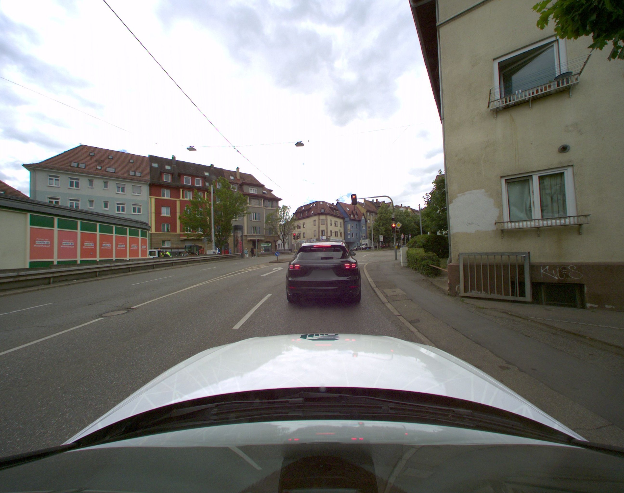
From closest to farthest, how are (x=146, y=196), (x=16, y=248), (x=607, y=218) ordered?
(x=607, y=218), (x=16, y=248), (x=146, y=196)

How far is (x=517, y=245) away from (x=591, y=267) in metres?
1.24

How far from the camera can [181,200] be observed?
1785 inches

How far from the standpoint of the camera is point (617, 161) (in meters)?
4.69

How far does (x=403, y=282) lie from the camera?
26.8ft

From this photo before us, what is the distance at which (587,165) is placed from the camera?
16.2 feet

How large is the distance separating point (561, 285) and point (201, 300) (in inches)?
347

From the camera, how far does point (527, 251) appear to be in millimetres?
5297

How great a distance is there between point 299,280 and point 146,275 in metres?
12.1

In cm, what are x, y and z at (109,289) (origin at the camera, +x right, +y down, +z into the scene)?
(-787, 168, 886)

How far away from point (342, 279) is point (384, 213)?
61280 mm

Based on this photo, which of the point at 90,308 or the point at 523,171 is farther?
the point at 90,308

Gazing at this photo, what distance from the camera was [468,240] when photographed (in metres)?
6.13

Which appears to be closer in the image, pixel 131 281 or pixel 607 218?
pixel 607 218

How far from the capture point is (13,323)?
5.01m

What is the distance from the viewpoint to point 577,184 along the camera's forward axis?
5033mm

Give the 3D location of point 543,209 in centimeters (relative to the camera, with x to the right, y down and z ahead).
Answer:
(528, -82, 543)

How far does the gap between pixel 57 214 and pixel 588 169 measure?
20.5 meters

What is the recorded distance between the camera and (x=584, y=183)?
498 centimetres

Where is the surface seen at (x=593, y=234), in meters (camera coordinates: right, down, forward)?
(5.79, -0.22, 4.88)

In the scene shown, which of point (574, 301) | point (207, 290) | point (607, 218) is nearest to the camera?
point (607, 218)

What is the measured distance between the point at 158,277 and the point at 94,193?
39.8m

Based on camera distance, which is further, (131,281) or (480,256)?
(131,281)
